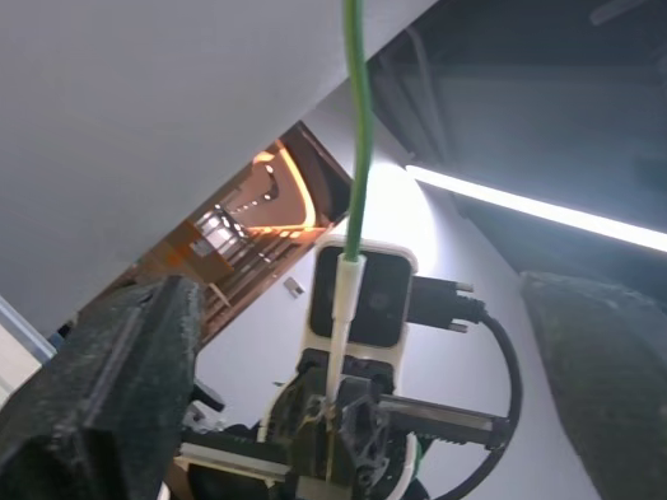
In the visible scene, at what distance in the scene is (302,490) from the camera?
0.163 m

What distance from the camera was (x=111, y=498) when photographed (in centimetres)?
6.6

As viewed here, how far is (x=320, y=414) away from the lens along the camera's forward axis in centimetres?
15.7

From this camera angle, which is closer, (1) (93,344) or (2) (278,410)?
(1) (93,344)

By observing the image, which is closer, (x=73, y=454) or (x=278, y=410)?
(x=73, y=454)

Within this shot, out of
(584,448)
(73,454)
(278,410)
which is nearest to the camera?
(73,454)

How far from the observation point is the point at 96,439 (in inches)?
2.36

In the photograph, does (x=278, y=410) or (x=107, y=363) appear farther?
(x=278, y=410)

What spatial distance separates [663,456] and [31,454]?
79mm

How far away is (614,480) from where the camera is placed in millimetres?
77

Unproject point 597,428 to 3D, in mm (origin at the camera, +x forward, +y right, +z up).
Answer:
(80, 42, -28)

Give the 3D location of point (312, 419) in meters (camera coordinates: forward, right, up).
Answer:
(0.157, -0.007, -0.053)

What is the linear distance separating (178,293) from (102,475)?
0.106ft

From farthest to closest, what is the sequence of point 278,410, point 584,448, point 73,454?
point 278,410, point 584,448, point 73,454

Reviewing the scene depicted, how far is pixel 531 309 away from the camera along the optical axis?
10.7 cm

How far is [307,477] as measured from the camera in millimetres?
161

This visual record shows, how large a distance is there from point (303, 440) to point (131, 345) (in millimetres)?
101

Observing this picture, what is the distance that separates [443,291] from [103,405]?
0.192 metres

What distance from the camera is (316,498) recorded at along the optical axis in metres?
0.160

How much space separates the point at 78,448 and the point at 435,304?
192 mm

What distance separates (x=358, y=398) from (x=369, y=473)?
0.075ft

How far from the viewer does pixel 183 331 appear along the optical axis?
8.7cm

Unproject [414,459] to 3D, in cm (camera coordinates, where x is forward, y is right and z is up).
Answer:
(18.9, 3.0, -7.9)
